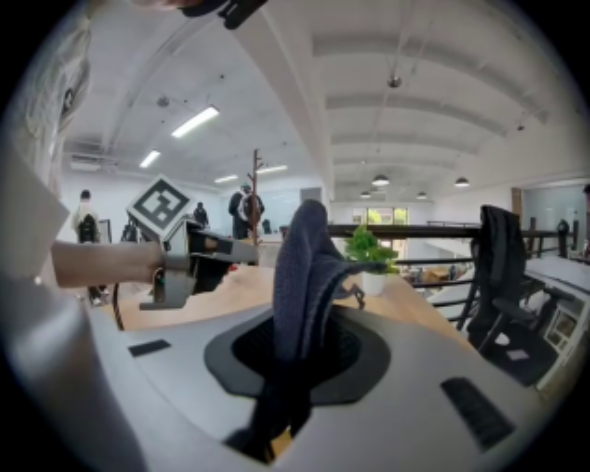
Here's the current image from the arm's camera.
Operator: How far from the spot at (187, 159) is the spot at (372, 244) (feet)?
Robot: 20 feet
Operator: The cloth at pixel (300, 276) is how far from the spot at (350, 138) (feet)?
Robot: 15 feet
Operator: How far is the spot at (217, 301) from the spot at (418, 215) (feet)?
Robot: 25 feet
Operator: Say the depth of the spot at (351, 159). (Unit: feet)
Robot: 15 feet
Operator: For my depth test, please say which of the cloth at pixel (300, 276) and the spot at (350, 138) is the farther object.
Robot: the spot at (350, 138)
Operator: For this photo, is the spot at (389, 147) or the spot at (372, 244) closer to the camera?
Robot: the spot at (372, 244)
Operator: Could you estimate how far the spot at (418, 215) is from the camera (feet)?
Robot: 17 feet
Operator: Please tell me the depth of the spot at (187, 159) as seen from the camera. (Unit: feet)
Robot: 13 feet
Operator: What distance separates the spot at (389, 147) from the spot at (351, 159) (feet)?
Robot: 4 feet
